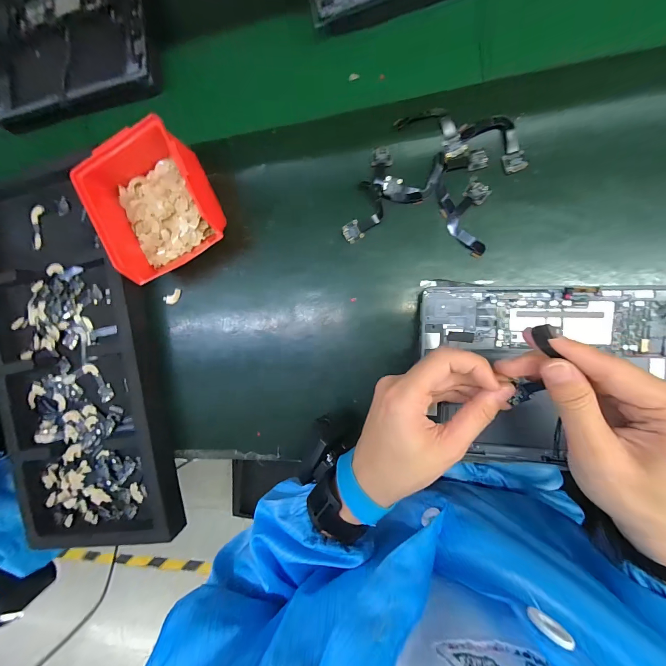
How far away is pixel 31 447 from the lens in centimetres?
40.0

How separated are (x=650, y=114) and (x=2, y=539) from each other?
1.013m

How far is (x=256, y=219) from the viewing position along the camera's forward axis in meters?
0.356

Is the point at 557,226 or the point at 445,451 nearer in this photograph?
the point at 445,451

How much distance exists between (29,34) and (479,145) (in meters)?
0.559

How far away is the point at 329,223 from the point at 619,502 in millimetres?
323

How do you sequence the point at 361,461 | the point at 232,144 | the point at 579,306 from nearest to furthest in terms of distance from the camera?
the point at 361,461, the point at 579,306, the point at 232,144

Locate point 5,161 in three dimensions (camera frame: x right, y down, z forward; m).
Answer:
(-0.486, -0.255, 0.448)

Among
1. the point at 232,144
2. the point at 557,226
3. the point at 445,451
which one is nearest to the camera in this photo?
the point at 445,451

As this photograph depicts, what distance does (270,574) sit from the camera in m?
0.259

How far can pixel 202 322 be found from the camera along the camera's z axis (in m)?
0.377

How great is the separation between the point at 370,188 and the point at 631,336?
28.4 centimetres

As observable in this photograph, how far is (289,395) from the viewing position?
35.7 centimetres

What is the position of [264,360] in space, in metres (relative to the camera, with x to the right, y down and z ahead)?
(-0.083, 0.033, 0.364)

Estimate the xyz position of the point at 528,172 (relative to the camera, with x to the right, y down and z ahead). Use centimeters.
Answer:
(19.9, -16.3, 30.7)

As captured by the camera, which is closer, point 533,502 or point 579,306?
point 579,306

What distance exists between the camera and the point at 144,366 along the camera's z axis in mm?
364

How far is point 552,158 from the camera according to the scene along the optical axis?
11.91 inches

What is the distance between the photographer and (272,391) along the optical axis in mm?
364

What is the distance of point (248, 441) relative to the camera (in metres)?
0.372

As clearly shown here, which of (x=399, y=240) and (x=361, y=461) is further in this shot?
(x=399, y=240)

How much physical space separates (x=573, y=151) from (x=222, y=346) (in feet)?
1.409

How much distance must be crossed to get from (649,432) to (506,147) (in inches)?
10.88
